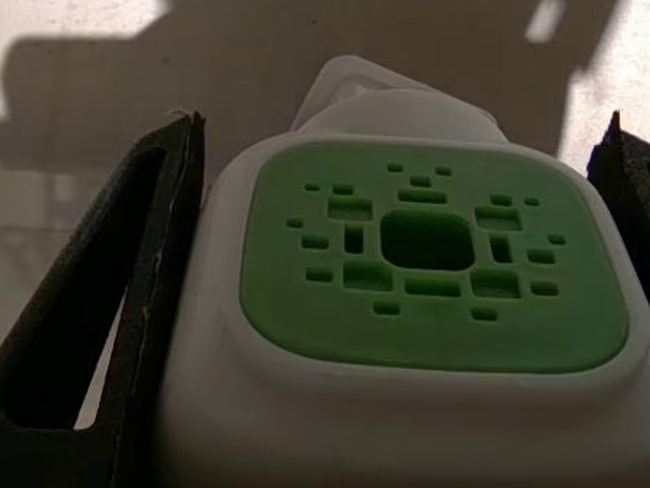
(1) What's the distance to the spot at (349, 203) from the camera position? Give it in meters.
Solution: Depth: 0.092 metres.
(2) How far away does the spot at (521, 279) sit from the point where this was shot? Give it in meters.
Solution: The camera is 0.084 metres from the spot at (521, 279).
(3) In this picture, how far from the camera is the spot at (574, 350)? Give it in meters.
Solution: It's about 0.077 metres away.
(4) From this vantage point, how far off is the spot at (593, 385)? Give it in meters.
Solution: 0.075 metres from the camera.
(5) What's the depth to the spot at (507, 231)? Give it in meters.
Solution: It's about 0.089 metres away.
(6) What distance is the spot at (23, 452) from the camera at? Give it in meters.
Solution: The camera is 0.075 metres from the spot at (23, 452).
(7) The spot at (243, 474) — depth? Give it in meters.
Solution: Somewhere near 0.074 metres.
